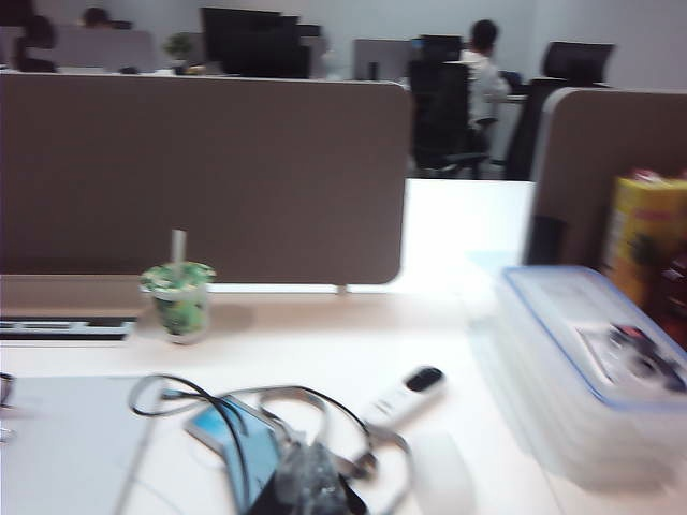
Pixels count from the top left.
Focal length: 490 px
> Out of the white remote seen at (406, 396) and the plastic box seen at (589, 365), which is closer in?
plastic box
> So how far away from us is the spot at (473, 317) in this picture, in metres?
0.792
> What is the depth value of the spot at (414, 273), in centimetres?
93.2
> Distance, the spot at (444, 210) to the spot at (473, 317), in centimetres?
52.6
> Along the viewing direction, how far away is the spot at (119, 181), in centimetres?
72.9
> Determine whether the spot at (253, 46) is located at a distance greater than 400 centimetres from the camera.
no
